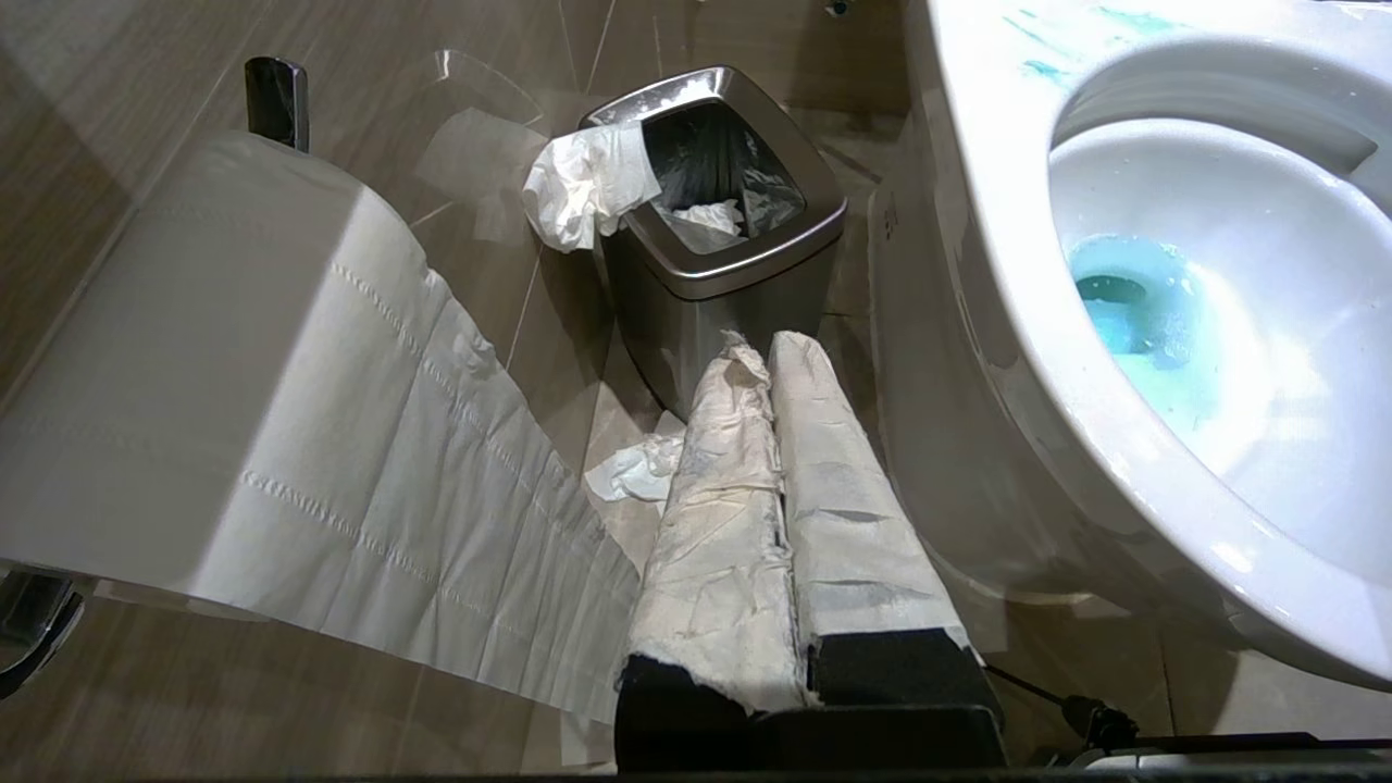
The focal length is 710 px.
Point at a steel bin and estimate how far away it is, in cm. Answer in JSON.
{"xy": [752, 261], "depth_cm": 55.4}
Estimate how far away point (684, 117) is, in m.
0.656
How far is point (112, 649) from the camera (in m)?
0.221
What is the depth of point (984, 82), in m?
0.470
